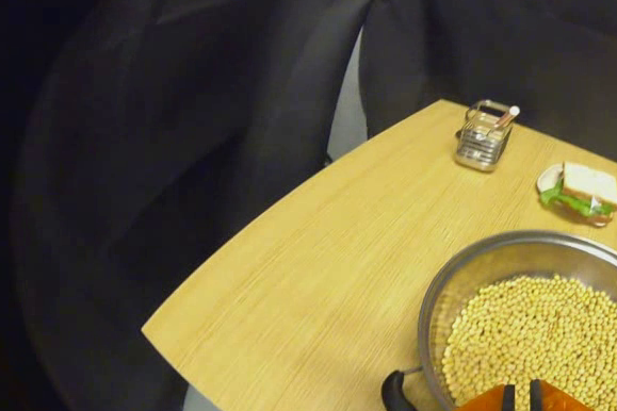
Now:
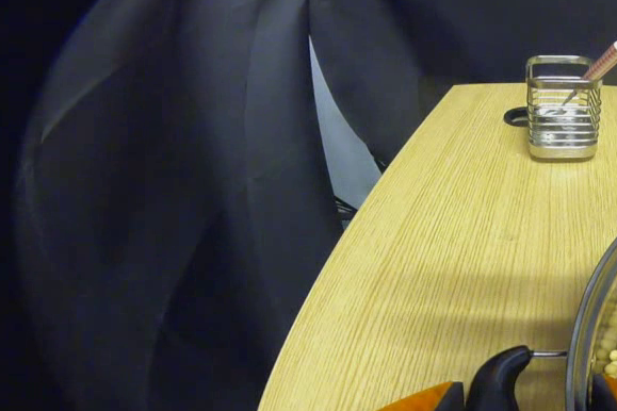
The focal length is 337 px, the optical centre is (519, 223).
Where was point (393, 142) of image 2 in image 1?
[383, 123]
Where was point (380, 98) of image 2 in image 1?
[390, 89]
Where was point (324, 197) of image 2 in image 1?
[319, 144]
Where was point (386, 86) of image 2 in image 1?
[397, 81]
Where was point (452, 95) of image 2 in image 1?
[436, 105]
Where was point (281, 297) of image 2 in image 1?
[256, 204]
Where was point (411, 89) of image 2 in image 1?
[414, 90]
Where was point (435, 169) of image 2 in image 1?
[398, 148]
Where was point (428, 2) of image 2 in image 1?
[453, 32]
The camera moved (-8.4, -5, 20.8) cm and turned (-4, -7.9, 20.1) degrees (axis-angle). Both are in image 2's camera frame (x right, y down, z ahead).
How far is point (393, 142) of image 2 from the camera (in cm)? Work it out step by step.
Match in image 1: (383, 123)
Lens distortion: too large to triangulate
Depth by eye: about 62.3 cm
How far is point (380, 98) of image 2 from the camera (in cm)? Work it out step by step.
Match in image 1: (390, 89)
Lens distortion: too large to triangulate
Depth by eye: about 56.0 cm
